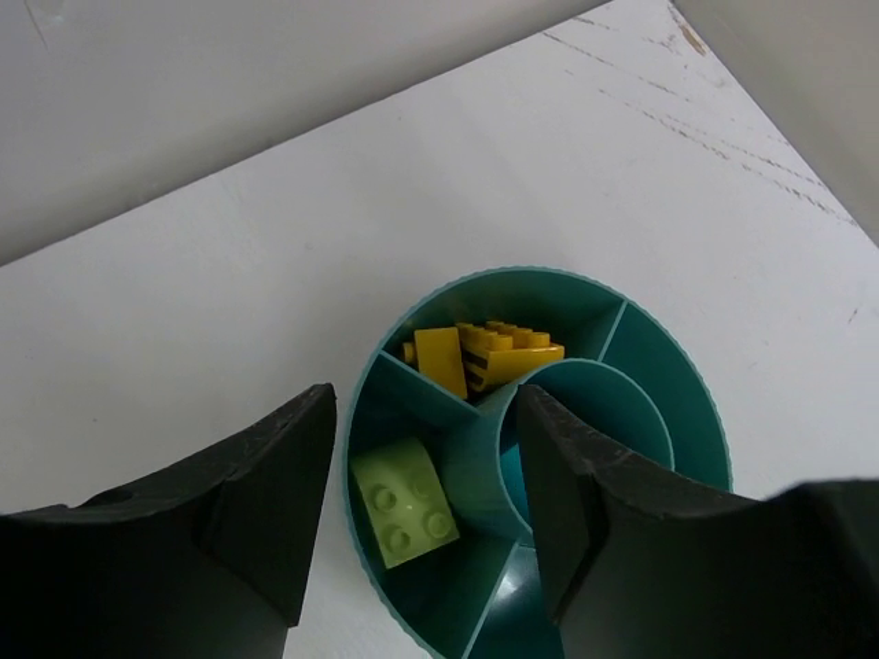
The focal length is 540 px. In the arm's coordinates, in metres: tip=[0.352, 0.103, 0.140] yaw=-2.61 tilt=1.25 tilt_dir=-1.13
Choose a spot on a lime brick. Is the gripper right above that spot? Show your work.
Lime brick: at (403, 505)
Going straight down, the gripper lands at: (375, 443)
Error right in the image: about 0.008 m
Error up in the image: about -0.027 m
Image right, in the arm's axes = (cos(yaw), sin(yaw)) = (cos(-2.61), sin(-2.61)) = (-0.862, -0.507)
Image up, in the arm's axes = (-sin(yaw), cos(yaw)) = (0.507, -0.862)
Move = error right * image right + error up * image up = 0.008 * (-0.862, -0.507) + (-0.027) * (0.507, -0.862) = (-0.021, 0.019) m
Target = tip + move = (0.352, 0.103) + (-0.021, 0.019) = (0.331, 0.122) m
Distance to move = sqrt((-0.021)^2 + 0.019^2) = 0.028 m
Lined up (within 0.02 m)? 0.028 >= 0.02, so no
